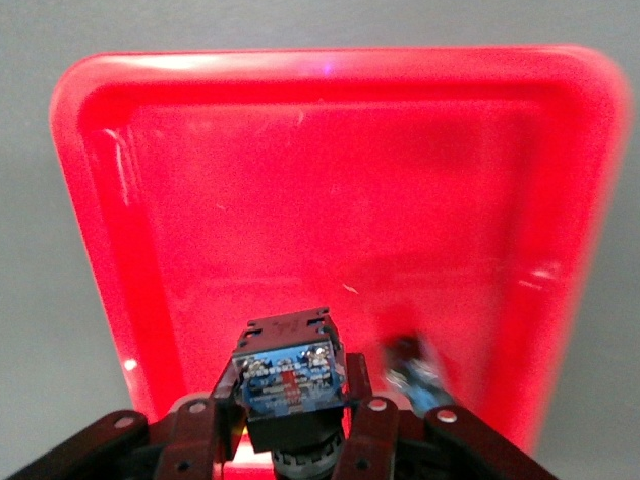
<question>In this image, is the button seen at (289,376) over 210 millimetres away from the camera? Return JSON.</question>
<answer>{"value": false}</answer>
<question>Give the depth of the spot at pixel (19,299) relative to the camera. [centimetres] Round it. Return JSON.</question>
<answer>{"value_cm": 26}</answer>
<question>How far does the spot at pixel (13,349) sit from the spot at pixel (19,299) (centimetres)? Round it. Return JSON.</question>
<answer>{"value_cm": 4}</answer>
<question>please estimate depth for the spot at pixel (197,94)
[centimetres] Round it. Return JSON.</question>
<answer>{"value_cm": 20}</answer>
